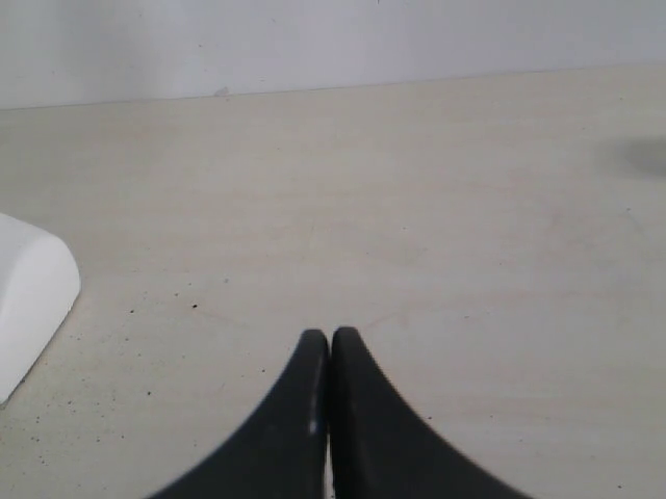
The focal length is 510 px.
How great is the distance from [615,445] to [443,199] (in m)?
0.23

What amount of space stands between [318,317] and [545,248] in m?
0.18

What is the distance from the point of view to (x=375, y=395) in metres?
0.09

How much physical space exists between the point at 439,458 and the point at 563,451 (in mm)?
237

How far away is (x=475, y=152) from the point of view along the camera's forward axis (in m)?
0.51

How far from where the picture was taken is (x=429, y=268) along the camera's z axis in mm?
381

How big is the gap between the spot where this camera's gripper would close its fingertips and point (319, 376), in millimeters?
28

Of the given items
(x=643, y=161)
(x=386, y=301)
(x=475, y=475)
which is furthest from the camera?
(x=643, y=161)

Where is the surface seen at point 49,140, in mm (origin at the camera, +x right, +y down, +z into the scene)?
(-345, -107, 634)

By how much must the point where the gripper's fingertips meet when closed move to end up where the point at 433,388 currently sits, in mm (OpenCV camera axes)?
(60, 62, 181)

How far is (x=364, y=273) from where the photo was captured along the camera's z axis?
38.4cm

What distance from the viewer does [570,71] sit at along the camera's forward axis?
2.067ft

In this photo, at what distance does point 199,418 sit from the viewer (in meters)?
0.30

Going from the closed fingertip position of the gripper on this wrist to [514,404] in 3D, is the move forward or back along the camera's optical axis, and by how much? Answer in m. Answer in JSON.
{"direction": "forward", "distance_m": 0.167}

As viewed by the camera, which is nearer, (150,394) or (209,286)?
(150,394)

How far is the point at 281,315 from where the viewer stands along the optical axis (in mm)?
360

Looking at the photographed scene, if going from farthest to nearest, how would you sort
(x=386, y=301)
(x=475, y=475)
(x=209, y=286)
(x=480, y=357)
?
(x=209, y=286), (x=386, y=301), (x=480, y=357), (x=475, y=475)

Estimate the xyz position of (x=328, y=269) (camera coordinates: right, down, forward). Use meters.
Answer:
(-0.003, 0.032, 0.392)

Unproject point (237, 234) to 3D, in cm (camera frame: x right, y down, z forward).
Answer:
(-8.1, 0.6, 44.0)

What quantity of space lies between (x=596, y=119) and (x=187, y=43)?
1.565 feet

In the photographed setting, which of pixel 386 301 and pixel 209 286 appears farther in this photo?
pixel 209 286

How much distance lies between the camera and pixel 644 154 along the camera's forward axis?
47.2cm

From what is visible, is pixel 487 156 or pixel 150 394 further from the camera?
pixel 487 156

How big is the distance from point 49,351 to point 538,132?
474mm

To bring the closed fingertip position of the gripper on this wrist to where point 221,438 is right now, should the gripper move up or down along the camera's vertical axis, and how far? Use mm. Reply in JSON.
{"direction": "down", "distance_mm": 87}

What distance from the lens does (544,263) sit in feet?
1.22
